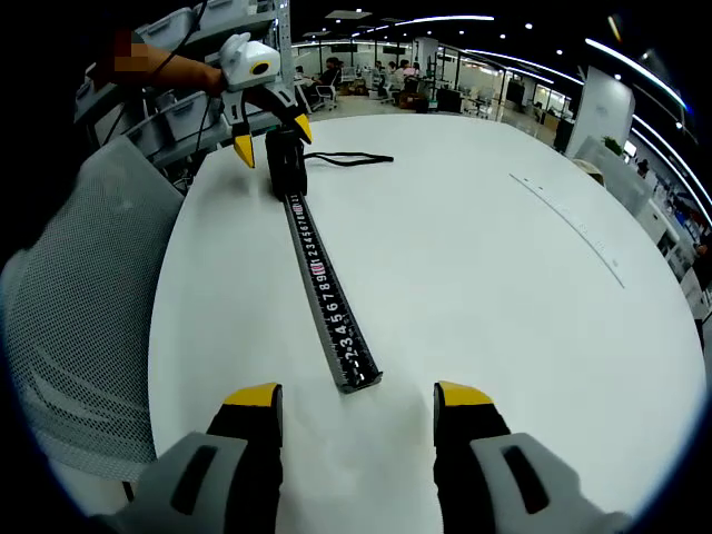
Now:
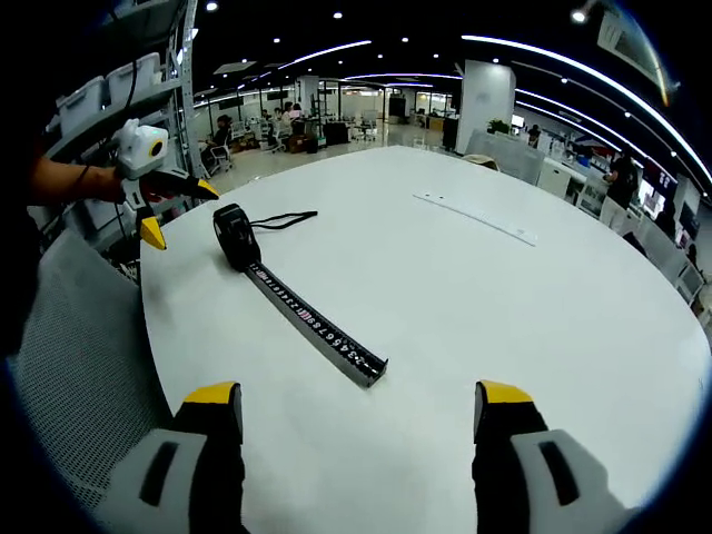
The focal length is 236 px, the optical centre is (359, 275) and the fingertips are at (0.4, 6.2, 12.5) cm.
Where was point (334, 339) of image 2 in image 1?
[334, 313]
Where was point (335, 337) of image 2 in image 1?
[337, 311]
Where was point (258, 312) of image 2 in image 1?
[275, 249]
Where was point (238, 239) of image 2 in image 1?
[283, 163]
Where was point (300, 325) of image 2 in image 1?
[307, 280]
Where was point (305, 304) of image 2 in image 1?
[325, 255]
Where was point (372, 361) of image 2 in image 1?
[365, 362]
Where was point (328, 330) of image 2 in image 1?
[334, 298]
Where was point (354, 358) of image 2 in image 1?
[345, 348]
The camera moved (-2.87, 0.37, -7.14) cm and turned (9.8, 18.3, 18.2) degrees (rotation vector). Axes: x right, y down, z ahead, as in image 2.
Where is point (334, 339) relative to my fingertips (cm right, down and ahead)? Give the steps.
In image 1: (334, 313)
Lens distortion: small
Without the rotation = (334, 313) rotated by (-9.8, -18.3, -18.2) degrees = (273, 381)
Parallax in x = 273 - 334 = -61 px
Pixels from centre = 273 - 359 = -86 px
Depth = (focal length * move right - pixels from centre * move ahead) / parallax = (236 * (-2.87) - (-86) * (-7.14)) / (-61) = (-677.32 - 614.04) / (-61) = -1291.36 / (-61) = 21.2 cm
Right of the camera ~ -2.4 cm
Down from the camera ~ 6.0 cm
Offset = (right, down, depth) - fingertips = (-2.4, 6.0, 21.2) - (0.4, 6.2, 12.5) = (-2.8, -0.2, 8.7) cm
Between the fingers? no
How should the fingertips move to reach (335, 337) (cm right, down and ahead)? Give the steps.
In image 1: (337, 311)
Lens distortion: small
Without the rotation = (337, 311) rotated by (-9.8, -18.3, -18.2) degrees = (276, 377)
Parallax in x = 276 - 335 = -59 px
Pixels from centre = 276 - 359 = -83 px
Depth = (focal length * move right - pixels from centre * move ahead) / parallax = (236 * (-2.87) - (-83) * (-7.14)) / (-59) = (-677.32 - 592.62) / (-59) = -1269.94 / (-59) = 21.5 cm
Right of the camera ~ -2.3 cm
Down from the camera ~ 5.8 cm
Offset = (right, down, depth) - fingertips = (-2.3, 5.8, 21.5) - (0.4, 6.2, 12.5) = (-2.7, -0.4, 9.0) cm
Between the fingers? no
